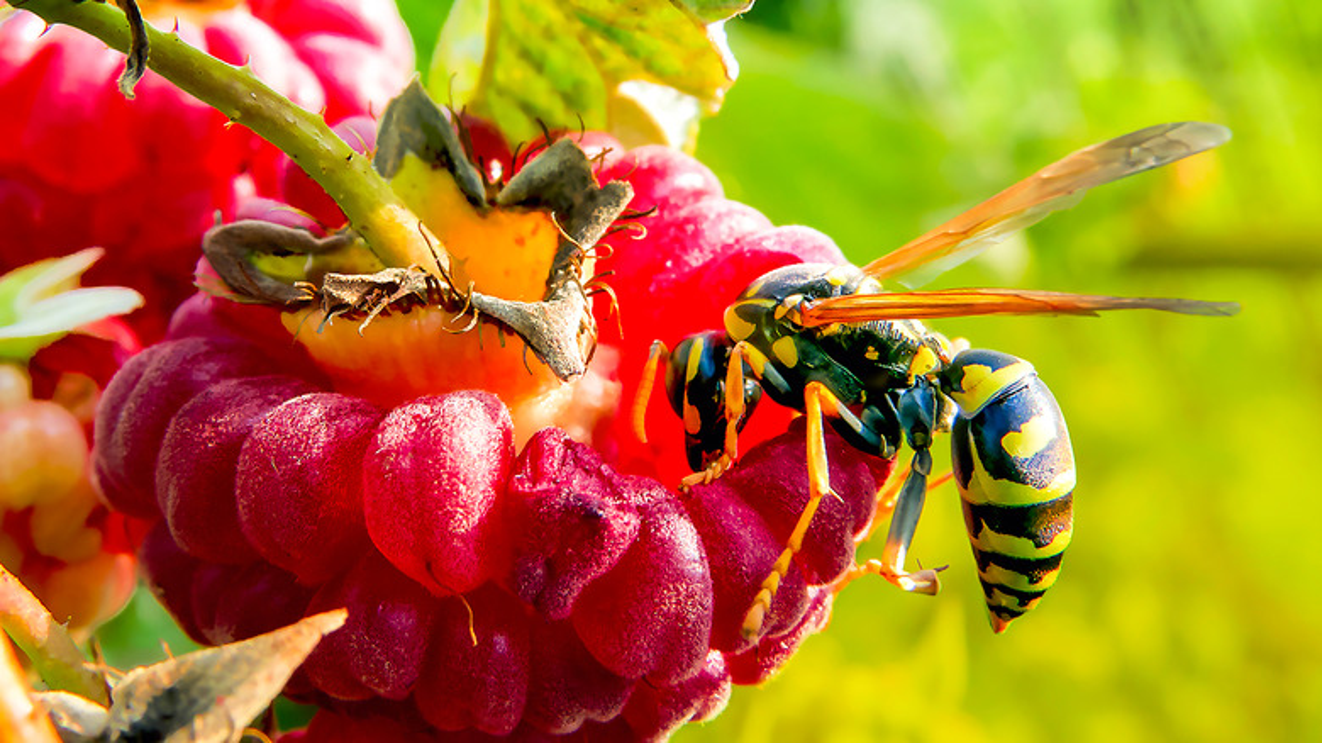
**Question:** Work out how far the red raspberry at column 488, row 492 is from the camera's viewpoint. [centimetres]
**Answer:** About 4.3 cm

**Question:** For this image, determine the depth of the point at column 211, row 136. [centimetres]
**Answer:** About 5.3 cm

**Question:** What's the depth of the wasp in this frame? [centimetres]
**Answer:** About 5.5 cm

